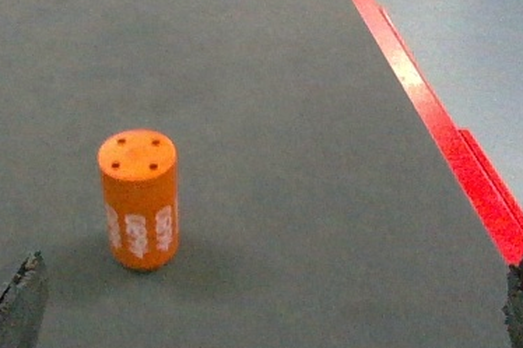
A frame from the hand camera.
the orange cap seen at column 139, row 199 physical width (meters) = 0.04
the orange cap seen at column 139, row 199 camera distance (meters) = 0.31
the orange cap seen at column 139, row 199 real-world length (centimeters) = 9
